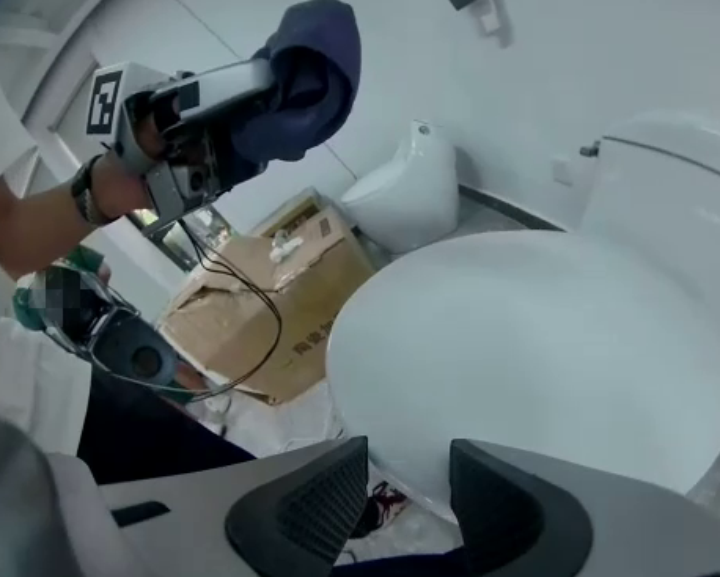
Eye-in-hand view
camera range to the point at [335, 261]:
820 mm.
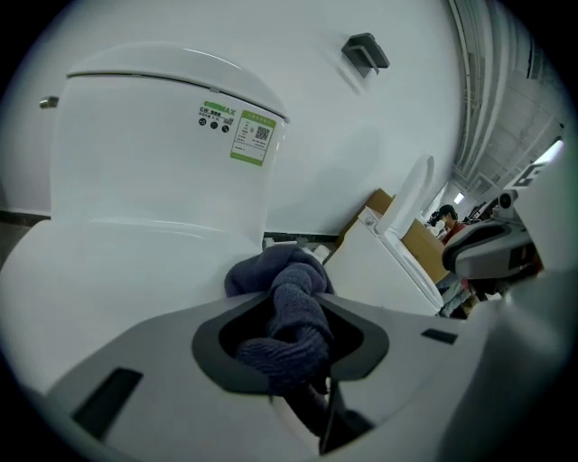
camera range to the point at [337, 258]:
838 mm.
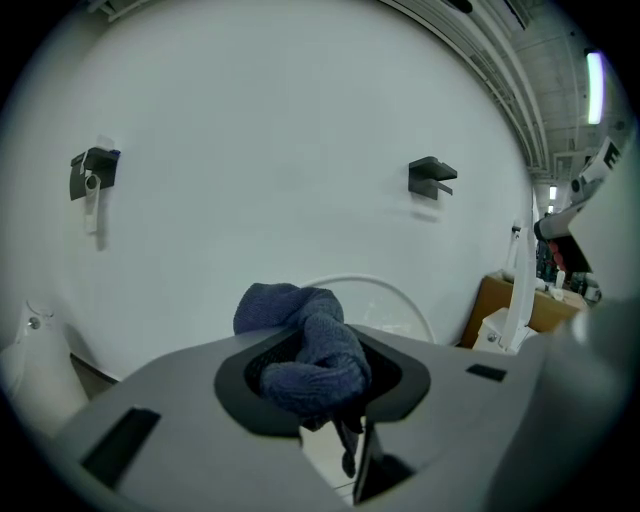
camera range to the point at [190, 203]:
298 mm.
